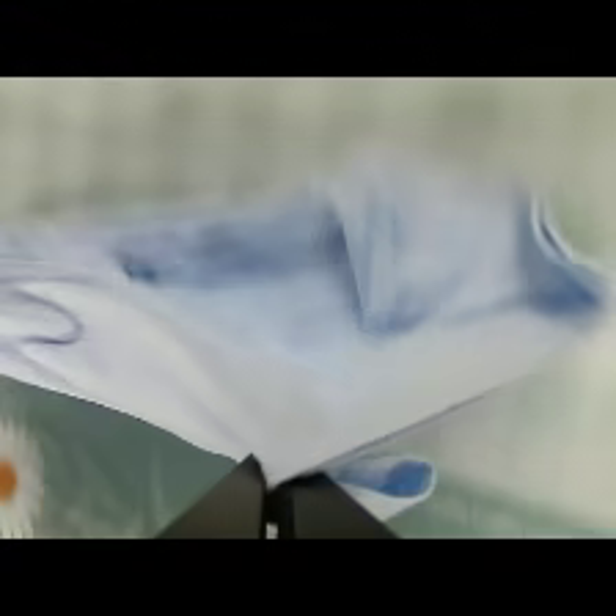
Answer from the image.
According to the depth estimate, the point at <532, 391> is 15.2in from the camera.
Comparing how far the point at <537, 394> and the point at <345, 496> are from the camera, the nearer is the point at <345, 496>.
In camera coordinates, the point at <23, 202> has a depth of 23.9in.
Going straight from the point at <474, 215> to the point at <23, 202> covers 16.8in.
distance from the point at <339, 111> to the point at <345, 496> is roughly 13.3in
